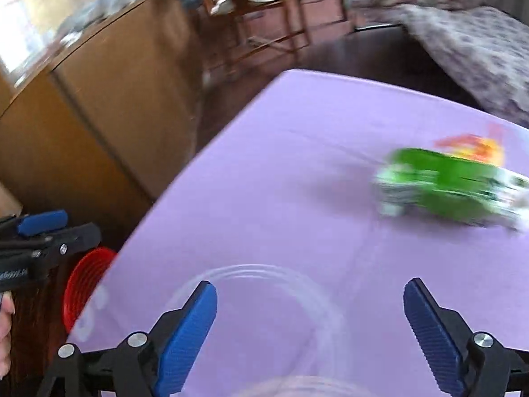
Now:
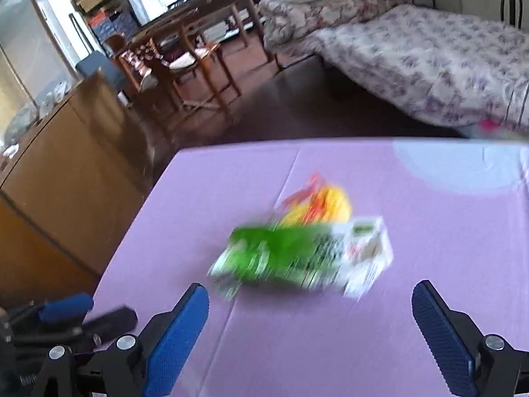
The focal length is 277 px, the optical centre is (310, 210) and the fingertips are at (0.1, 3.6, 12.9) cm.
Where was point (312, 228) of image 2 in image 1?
[481, 166]
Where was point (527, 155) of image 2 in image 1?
out of view
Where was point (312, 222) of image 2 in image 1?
[480, 162]
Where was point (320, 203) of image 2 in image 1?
[483, 148]
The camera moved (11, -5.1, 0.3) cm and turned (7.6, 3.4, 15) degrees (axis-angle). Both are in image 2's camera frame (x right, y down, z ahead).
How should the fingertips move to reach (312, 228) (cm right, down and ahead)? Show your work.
Same point in image 1: (481, 166)
Lens distortion: too large to triangulate
Estimated depth ~ 18.7 cm
Right of the camera = (x - centre x) * depth / focal length = (312 - 310) * 18.7 / 277 = 0.1 cm
Down from the camera = (y - centre y) * depth / focal length = (228 - 210) * 18.7 / 277 = 1.2 cm
From the fingertips = (right, down, depth) - fingertips = (0.1, 1.2, 18.7) - (0.1, 3.6, 12.9) = (0.0, -2.4, 5.8) cm
Is that point where the fingertips would close? no
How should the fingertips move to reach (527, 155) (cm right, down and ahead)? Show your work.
Same point in image 1: out of view, so can't triangulate
Estimated depth ~ 21.2 cm
Right of the camera ~ 22.0 cm
Down from the camera ~ -5.5 cm
From the fingertips = (right, down, depth) - fingertips = (22.0, -5.5, 21.2) - (0.1, 3.6, 12.9) = (21.9, -9.1, 8.3) cm
Is that point where the fingertips would close? no
